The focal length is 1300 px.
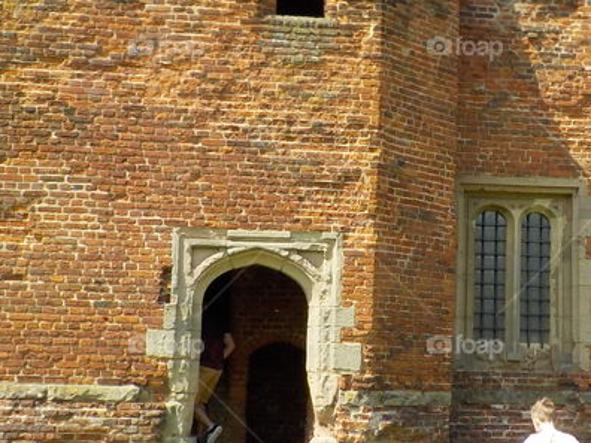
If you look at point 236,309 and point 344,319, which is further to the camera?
point 236,309

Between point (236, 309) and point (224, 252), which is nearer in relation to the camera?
point (224, 252)

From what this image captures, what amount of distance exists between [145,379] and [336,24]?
163 inches

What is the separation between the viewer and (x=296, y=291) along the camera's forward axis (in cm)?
1582

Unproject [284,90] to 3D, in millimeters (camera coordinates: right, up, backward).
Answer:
(-116, 1371, -13602)

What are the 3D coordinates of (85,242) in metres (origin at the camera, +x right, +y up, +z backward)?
(-2.07, -0.20, -13.29)

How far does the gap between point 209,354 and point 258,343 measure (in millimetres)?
603

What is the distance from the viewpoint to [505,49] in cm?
1511

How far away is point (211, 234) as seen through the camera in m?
13.4

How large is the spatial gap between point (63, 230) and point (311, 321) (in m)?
2.64

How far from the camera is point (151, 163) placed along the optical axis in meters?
13.4

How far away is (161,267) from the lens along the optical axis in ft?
43.7

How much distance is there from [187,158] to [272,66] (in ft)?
4.31

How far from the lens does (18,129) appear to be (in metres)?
13.4

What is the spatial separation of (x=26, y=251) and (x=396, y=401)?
13.1 feet

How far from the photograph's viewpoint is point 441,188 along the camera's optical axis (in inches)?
558

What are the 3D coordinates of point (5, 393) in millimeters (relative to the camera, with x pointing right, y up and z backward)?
(-2774, -1640, -13043)

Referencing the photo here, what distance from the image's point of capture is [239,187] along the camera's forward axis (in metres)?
13.4

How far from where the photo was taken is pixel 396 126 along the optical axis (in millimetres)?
13741

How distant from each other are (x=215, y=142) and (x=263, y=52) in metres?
1.08
